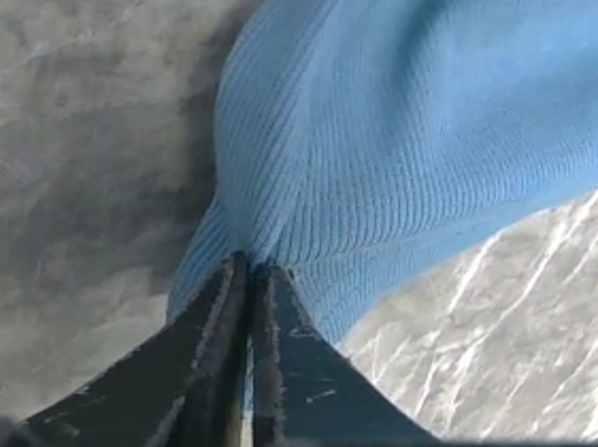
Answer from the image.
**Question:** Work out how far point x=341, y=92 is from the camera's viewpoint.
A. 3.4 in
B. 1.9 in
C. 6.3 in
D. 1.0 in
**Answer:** C

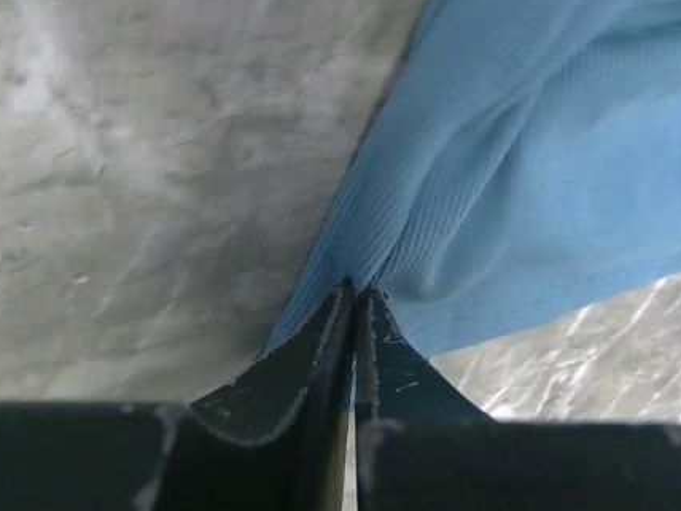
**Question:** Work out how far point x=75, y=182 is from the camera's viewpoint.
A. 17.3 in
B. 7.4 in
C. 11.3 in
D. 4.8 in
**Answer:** D

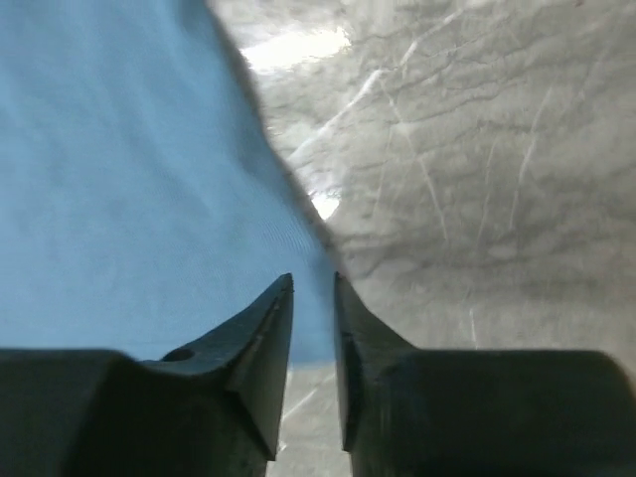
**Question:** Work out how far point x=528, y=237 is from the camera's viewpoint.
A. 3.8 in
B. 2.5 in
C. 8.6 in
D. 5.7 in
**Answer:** D

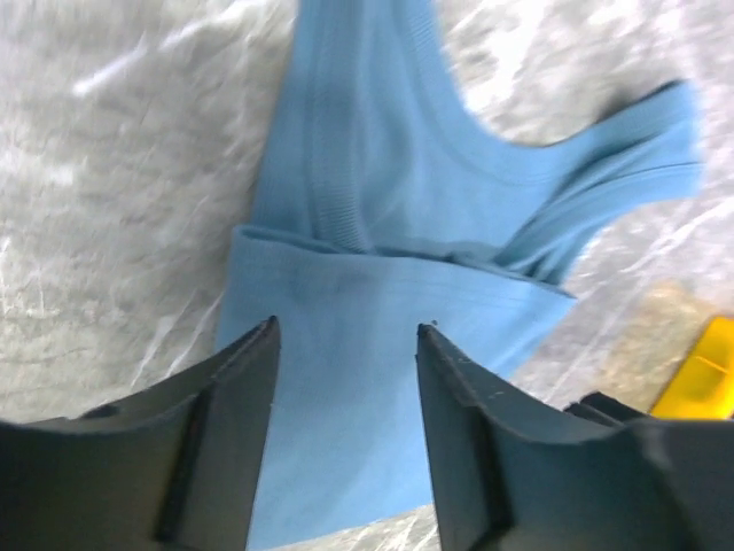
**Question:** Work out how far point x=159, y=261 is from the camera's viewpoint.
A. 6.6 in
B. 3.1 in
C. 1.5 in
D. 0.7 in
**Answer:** A

